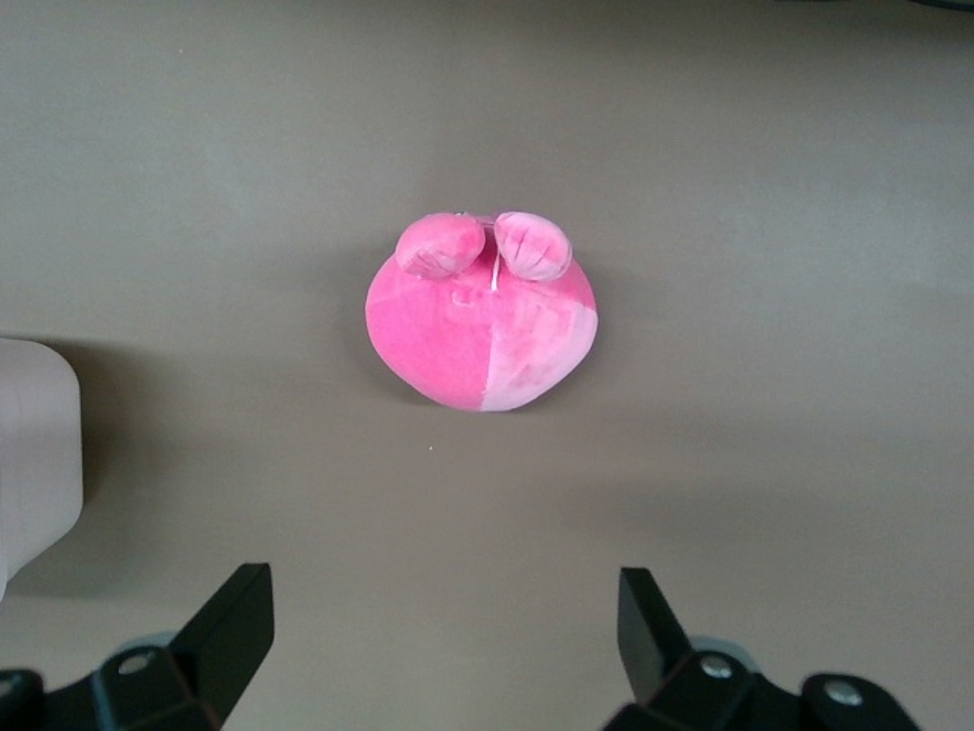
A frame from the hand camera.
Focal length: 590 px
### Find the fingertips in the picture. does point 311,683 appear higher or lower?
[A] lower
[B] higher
A

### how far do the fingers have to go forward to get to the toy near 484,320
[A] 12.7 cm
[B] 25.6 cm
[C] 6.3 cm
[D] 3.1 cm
B

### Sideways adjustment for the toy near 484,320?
0.9 cm right.

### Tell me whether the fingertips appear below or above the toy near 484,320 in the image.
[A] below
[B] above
A

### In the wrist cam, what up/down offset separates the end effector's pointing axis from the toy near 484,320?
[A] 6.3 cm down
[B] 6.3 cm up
B

